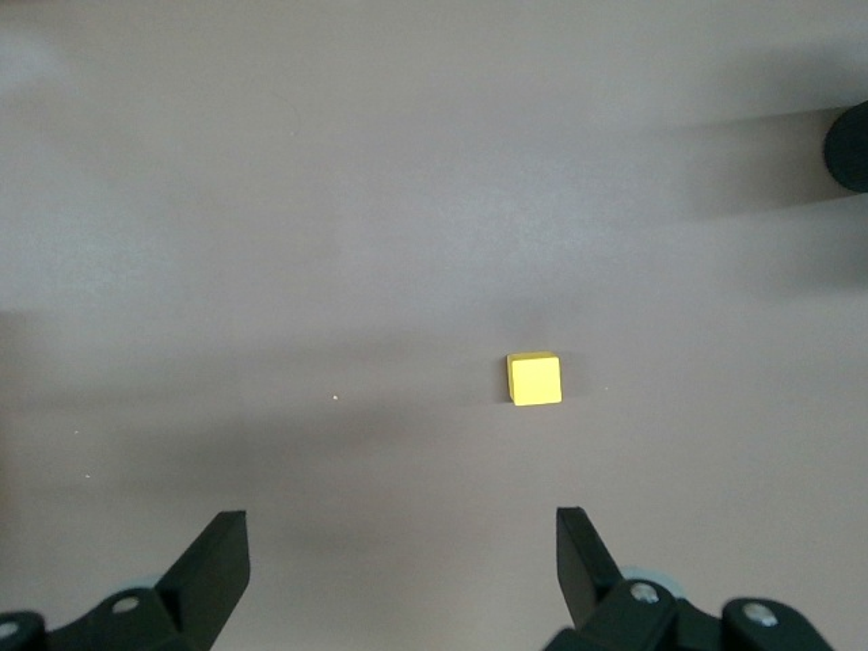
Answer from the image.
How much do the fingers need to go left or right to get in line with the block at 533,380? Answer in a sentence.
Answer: The horizontal offset in the image from the tool tip to the block at 533,380 is 115 millimeters to the right.
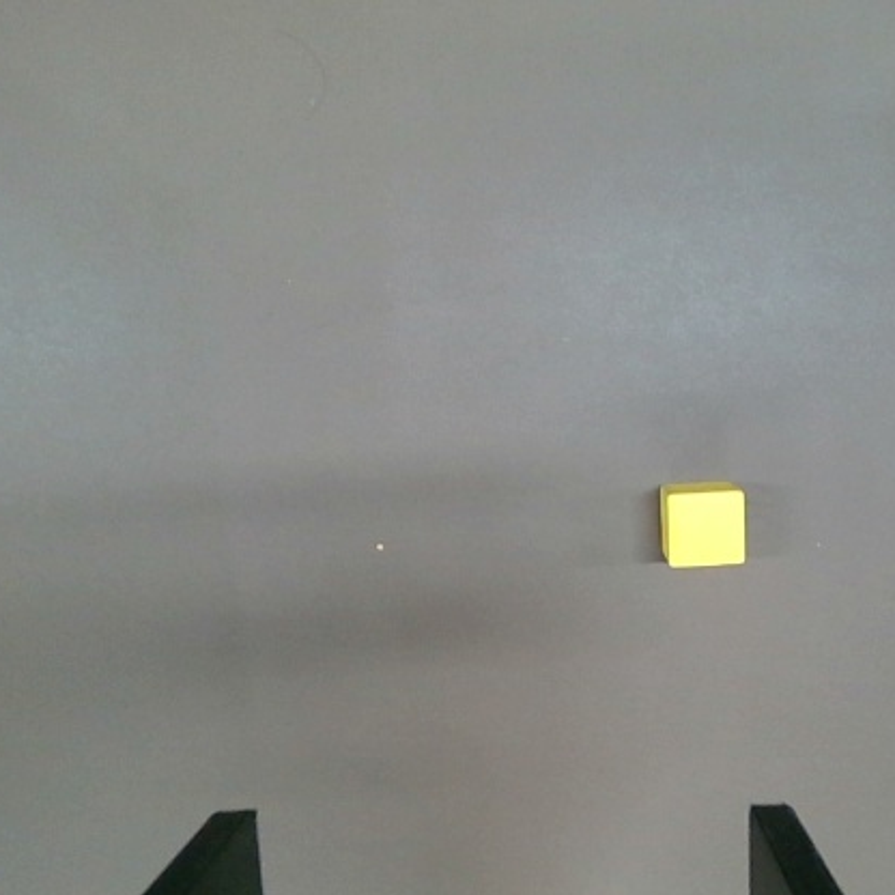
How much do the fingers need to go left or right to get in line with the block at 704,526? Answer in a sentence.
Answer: The horizontal offset in the image from the tool tip to the block at 704,526 is 107 millimeters to the right.
